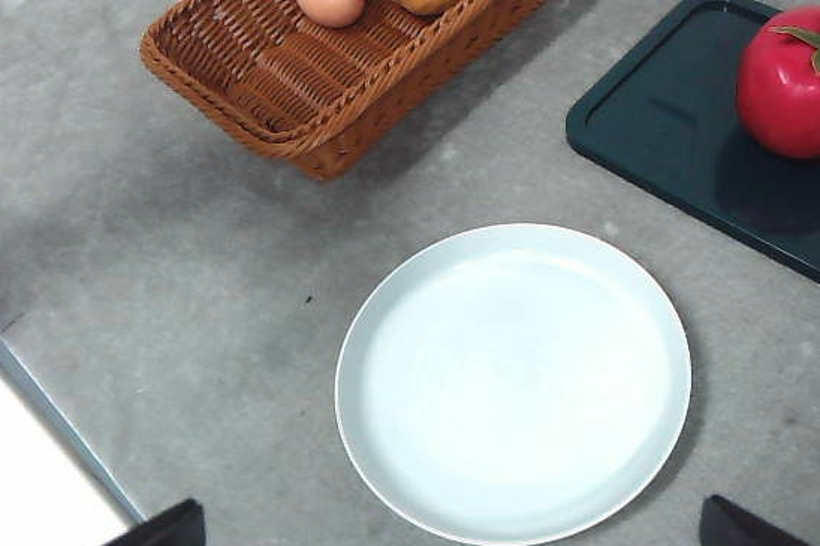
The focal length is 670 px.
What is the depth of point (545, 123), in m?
0.446
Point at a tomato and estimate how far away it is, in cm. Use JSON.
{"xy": [817, 83], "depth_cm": 34.1}
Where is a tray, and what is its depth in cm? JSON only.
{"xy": [680, 135], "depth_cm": 41.6}
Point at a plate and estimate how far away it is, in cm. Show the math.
Location: (513, 382)
Endpoints: (335, 385), (690, 385)
Apparent size = 690 - 335 = 355 px
Physical size ≈ 18.4 cm
Depth = focal length · physical size / apparent size = 670 · 18.4 / 355 = 34.7 cm
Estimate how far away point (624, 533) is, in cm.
32.1
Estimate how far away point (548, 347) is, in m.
0.369
